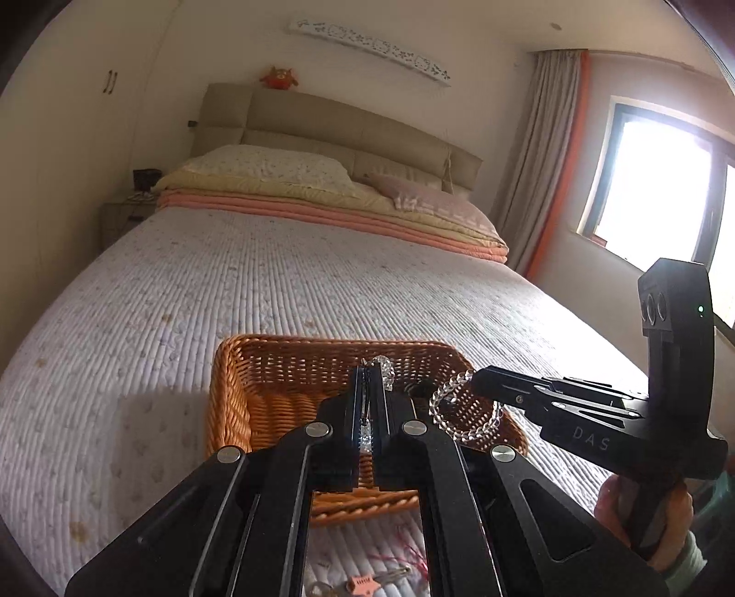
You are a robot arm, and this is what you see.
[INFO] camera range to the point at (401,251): 101 cm
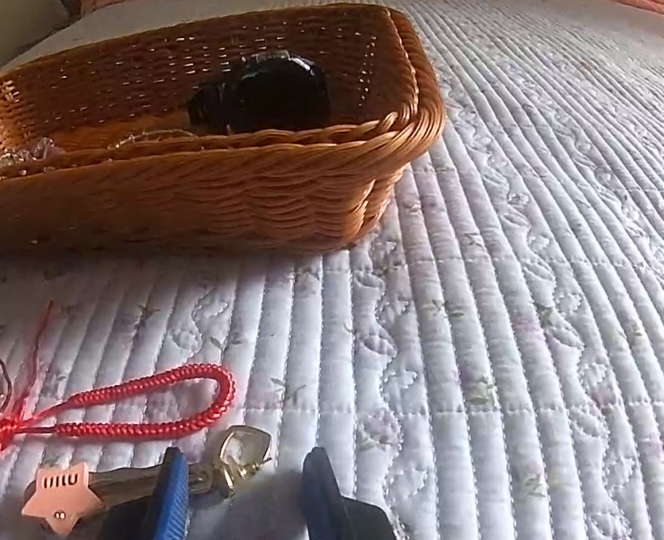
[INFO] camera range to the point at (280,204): 16 cm
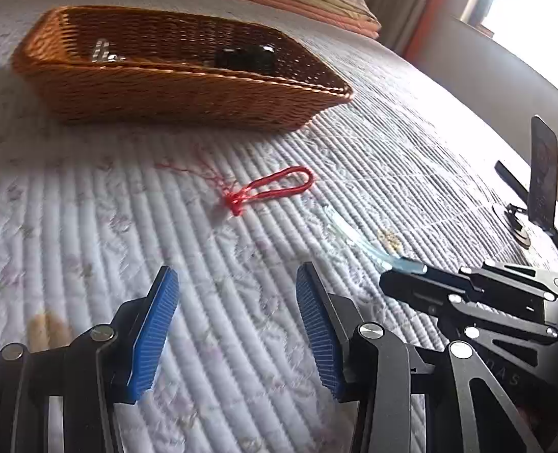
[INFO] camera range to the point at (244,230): 19 cm
